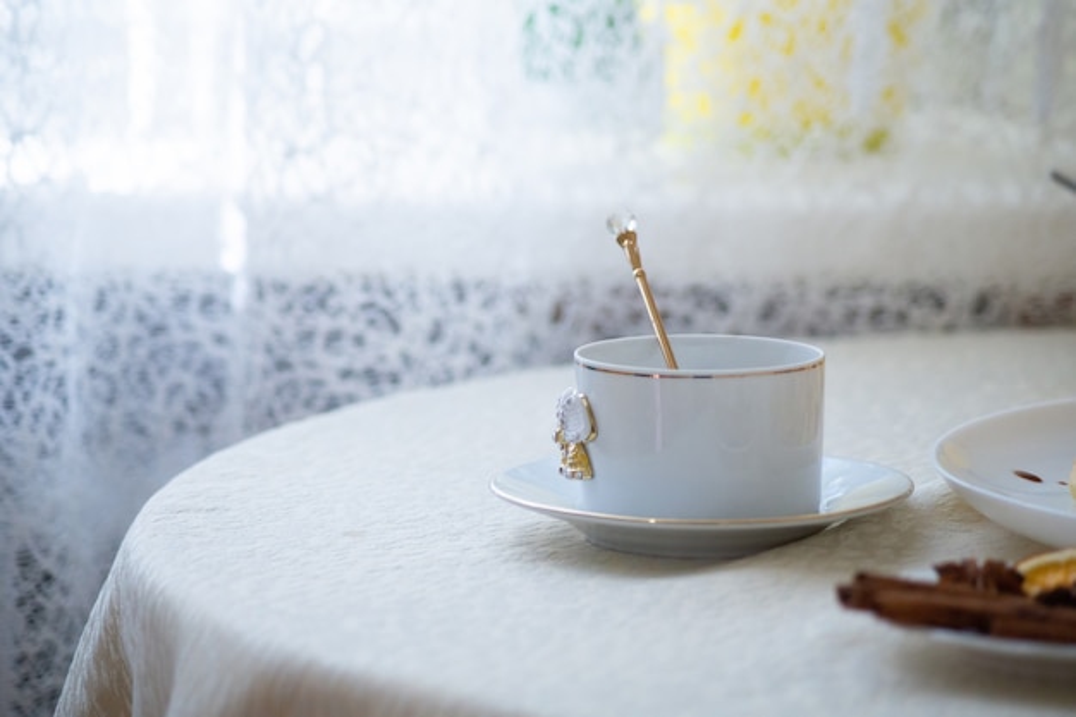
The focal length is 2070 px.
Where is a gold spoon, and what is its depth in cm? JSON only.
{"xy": [640, 275], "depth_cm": 79.0}
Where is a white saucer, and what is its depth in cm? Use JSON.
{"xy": [707, 532], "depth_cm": 71.0}
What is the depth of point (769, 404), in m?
0.717
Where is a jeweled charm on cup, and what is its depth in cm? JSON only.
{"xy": [574, 434], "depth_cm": 73.8}
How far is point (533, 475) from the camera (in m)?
0.788
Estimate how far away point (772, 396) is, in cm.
71.7
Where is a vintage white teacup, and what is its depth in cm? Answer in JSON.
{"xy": [696, 427], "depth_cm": 71.3}
